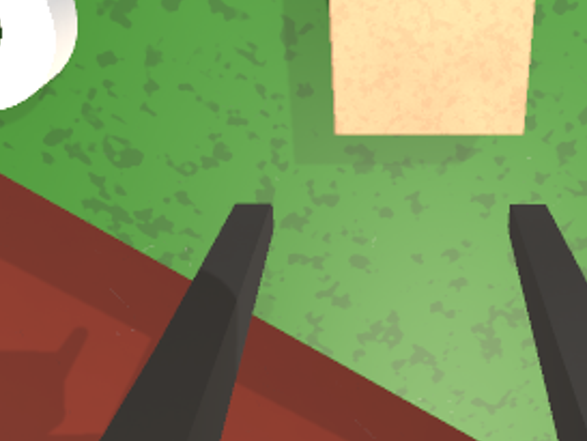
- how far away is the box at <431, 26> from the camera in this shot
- 8.5 in.
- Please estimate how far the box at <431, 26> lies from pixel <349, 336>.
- 6.7 in.
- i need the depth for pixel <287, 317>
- 13.3 in.
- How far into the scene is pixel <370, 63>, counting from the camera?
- 8.9 in.
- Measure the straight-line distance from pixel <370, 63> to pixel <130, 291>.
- 24.9 in.
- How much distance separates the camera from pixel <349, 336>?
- 13.4 in.
